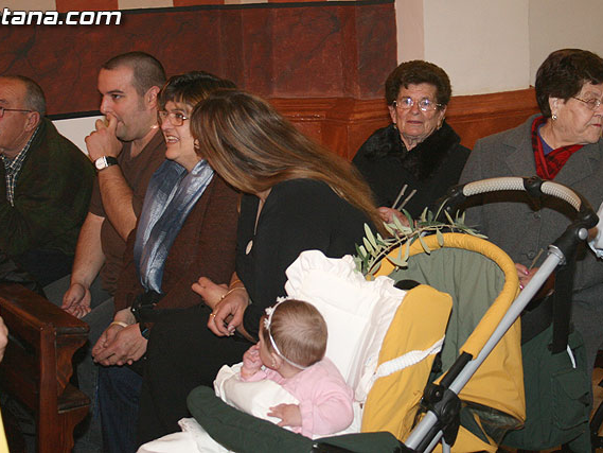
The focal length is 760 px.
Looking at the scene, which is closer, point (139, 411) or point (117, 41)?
point (139, 411)

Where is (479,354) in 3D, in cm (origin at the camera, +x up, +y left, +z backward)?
(-33, -45, -192)

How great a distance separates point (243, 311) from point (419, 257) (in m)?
0.64

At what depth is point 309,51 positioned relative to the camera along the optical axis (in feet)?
14.7

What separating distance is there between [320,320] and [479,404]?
494 mm

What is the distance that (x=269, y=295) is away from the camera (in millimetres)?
2352

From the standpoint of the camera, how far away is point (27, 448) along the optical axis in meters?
3.02

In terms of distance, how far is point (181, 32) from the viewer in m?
4.76

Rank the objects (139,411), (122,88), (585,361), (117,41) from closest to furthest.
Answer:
1. (585,361)
2. (139,411)
3. (122,88)
4. (117,41)

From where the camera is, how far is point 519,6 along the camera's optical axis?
421 centimetres

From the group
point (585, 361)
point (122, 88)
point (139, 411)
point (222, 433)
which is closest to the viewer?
point (222, 433)

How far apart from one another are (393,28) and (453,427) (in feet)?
9.47

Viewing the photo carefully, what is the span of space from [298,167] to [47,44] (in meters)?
2.57

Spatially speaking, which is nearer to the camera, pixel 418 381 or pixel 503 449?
pixel 418 381

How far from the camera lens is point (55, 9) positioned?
4378mm

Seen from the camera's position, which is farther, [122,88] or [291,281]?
[122,88]

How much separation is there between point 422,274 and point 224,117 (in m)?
0.83

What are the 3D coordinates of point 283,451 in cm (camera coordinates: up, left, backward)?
(-52, 4, -174)

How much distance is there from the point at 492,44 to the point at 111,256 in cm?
238

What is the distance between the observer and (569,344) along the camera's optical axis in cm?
222

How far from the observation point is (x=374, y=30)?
4288 millimetres

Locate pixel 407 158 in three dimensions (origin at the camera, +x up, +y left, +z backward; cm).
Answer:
(30, -48, -339)

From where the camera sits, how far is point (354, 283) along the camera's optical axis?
199 centimetres
